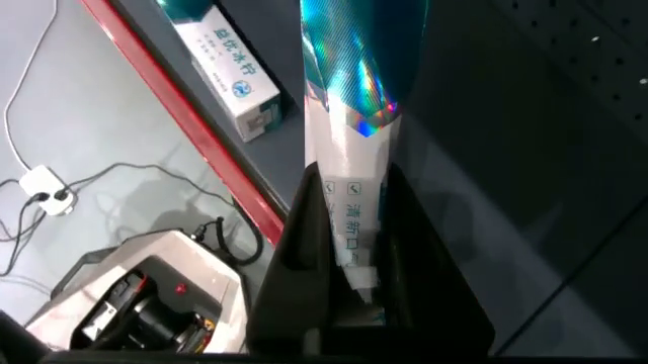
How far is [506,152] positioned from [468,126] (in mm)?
40

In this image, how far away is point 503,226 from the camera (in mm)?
274

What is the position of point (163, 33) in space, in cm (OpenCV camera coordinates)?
(-15.3, -14.2, 32.0)

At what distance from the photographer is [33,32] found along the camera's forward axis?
4.346ft

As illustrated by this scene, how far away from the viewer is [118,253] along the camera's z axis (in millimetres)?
997

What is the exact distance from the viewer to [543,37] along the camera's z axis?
30.8cm

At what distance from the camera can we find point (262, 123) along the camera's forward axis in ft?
0.889

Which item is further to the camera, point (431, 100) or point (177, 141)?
point (177, 141)

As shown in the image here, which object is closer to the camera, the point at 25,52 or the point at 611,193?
the point at 611,193

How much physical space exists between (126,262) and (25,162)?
67.6 cm

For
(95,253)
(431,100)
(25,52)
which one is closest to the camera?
(431,100)

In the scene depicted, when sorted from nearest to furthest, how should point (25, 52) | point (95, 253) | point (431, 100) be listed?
point (431, 100) → point (95, 253) → point (25, 52)

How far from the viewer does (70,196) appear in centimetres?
122.4

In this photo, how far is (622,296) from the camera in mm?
266

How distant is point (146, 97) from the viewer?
129.5 cm

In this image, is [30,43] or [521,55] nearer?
[521,55]

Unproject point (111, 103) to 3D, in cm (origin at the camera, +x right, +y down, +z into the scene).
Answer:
(-81.5, -30.2, 129.0)

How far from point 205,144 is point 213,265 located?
78.7 centimetres

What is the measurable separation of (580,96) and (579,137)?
41 millimetres

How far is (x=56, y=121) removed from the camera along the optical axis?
1273mm

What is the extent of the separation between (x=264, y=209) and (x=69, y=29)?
1.553 metres

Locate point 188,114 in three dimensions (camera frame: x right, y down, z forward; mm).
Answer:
(-121, -61, 302)

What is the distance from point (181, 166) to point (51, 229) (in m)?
0.514
